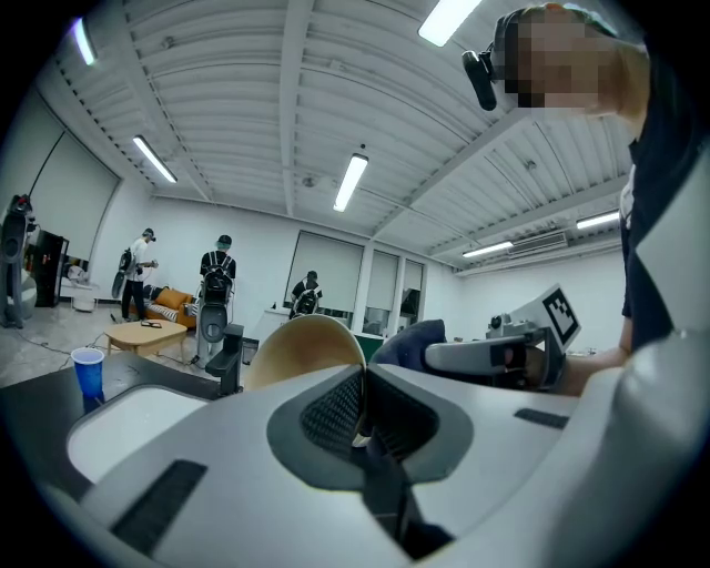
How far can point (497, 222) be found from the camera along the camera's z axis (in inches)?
99.43

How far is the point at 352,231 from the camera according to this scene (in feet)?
12.239

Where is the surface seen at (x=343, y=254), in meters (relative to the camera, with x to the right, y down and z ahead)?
(-0.358, -0.670, 3.947)

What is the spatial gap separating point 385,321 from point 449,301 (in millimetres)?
2121

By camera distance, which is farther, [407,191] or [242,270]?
[242,270]

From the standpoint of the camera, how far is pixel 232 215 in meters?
3.037

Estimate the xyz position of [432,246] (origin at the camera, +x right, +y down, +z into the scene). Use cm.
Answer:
(195.0, -94.8, 417.2)

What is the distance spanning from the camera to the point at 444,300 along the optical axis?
4.581 meters

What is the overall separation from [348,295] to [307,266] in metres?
1.158

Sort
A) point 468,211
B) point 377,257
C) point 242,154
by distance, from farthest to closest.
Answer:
point 377,257, point 468,211, point 242,154

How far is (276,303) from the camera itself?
10.747ft

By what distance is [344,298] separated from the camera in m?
3.884

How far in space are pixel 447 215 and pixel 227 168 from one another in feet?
13.051

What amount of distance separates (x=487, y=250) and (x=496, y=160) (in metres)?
2.010

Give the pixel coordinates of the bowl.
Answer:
(303,348)

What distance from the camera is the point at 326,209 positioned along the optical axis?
326.6 centimetres

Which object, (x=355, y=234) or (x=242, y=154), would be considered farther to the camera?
(x=355, y=234)

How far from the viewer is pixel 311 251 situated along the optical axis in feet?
12.137
